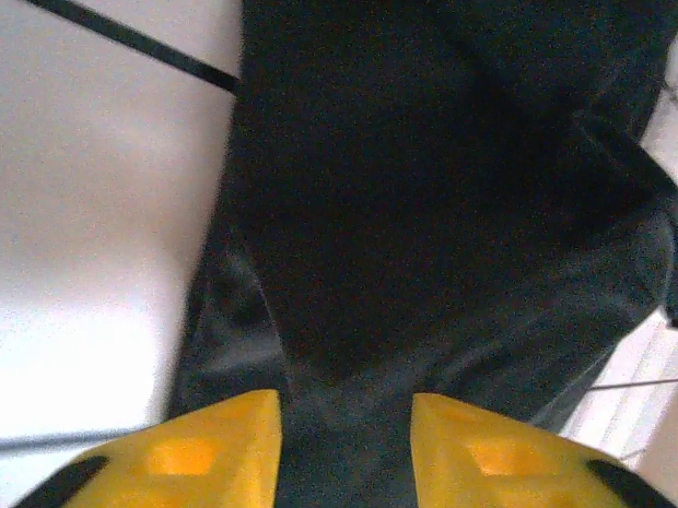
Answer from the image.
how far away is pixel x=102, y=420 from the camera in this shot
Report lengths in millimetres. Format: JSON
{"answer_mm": 116}
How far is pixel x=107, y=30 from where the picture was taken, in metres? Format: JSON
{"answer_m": 0.088}
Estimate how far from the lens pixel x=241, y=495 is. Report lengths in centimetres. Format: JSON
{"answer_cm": 6.5}
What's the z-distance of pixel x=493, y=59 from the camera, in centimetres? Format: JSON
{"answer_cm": 15.6}
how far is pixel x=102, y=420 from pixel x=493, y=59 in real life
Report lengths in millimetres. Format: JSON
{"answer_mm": 171}
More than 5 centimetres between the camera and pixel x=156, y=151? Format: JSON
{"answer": true}
